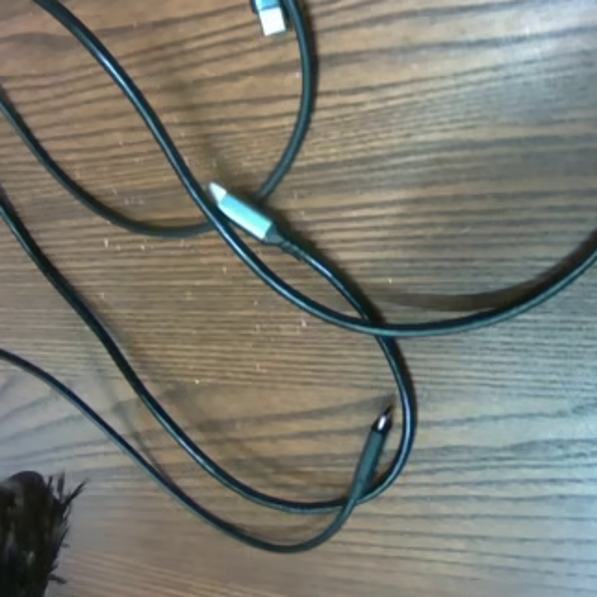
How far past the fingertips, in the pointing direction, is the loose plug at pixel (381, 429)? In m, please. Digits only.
0.119
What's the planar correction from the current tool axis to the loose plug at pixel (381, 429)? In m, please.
right 0.005, down 0.076
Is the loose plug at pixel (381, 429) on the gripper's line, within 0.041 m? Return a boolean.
False
